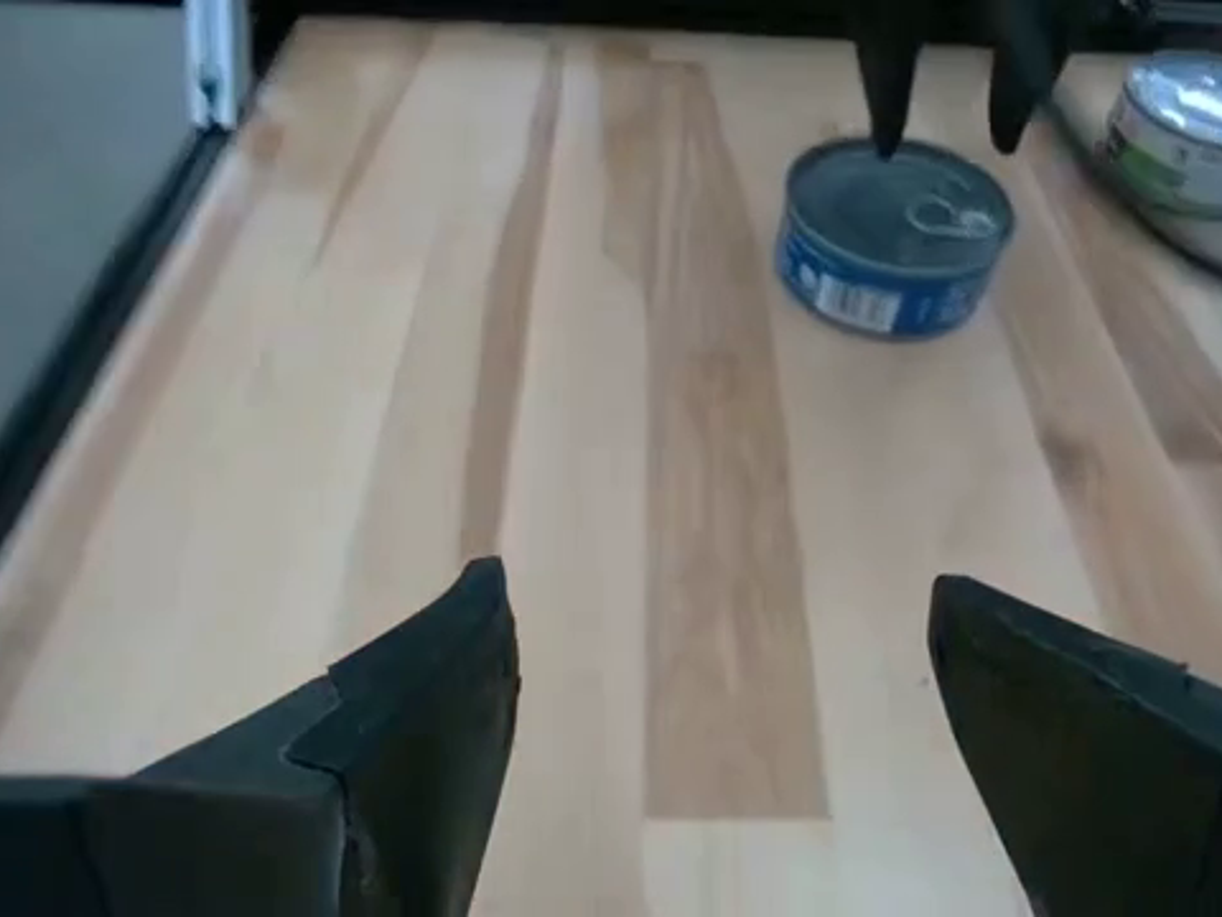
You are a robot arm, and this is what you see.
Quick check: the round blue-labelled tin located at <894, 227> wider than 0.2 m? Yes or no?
no

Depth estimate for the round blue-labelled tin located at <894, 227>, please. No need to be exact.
0.30 m

